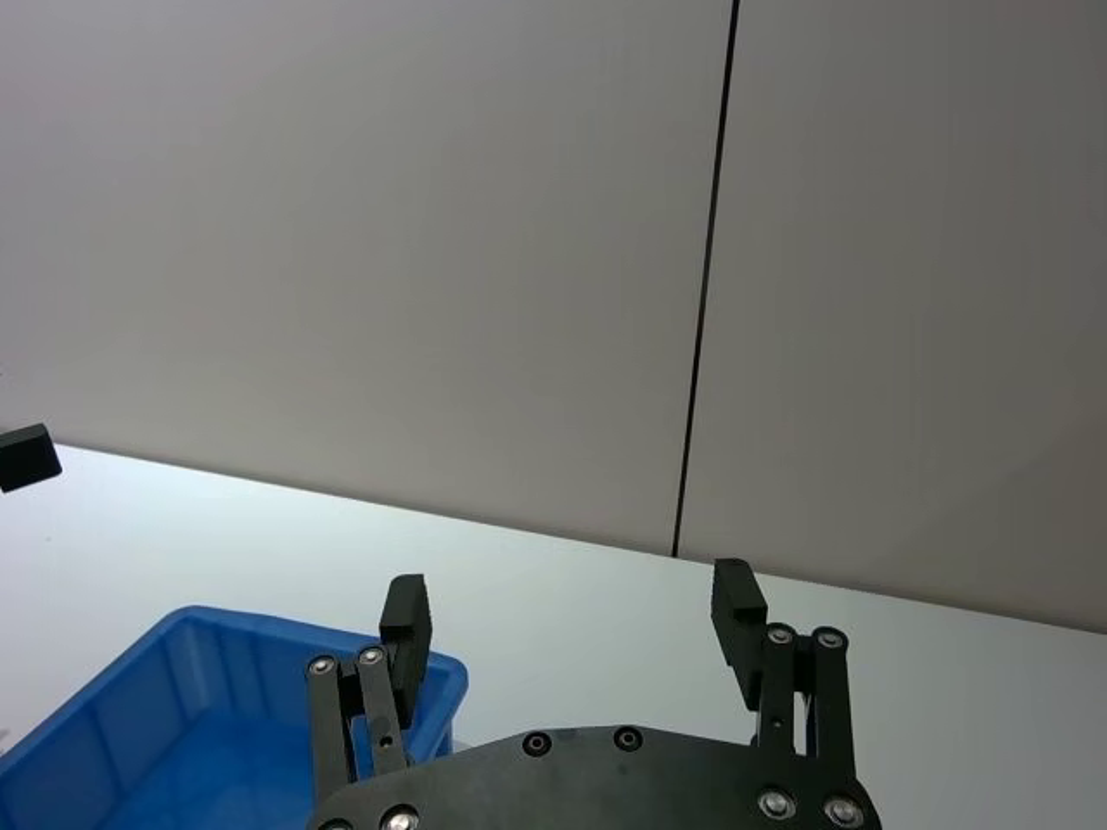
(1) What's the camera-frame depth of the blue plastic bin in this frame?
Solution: approx. 15.4 inches
